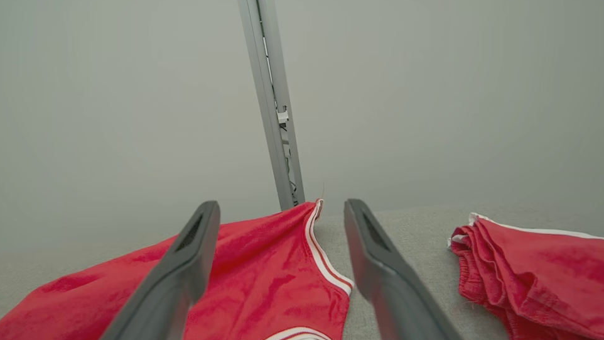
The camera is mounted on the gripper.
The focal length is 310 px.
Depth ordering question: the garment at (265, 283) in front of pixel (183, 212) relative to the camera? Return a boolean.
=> True
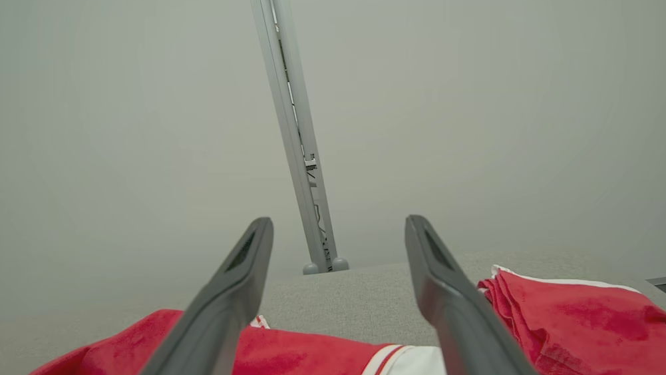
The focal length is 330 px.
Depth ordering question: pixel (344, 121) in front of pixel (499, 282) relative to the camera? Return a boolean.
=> False
